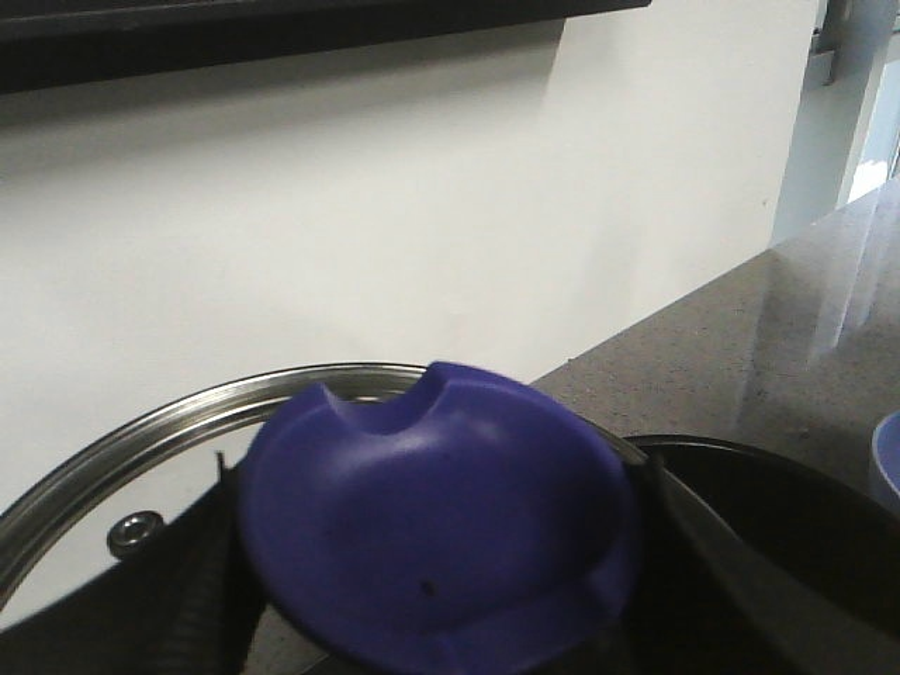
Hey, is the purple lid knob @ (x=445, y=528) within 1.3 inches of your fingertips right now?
yes
